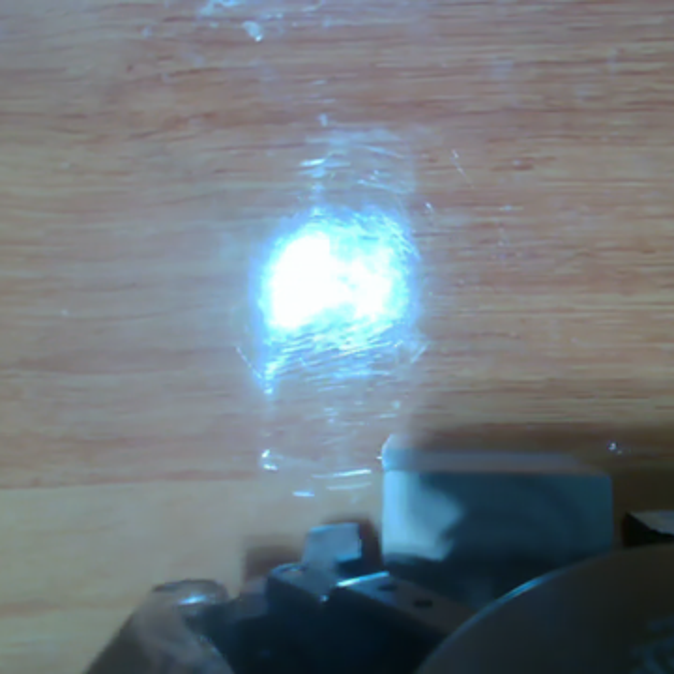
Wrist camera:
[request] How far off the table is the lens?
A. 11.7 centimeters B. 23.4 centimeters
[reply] B
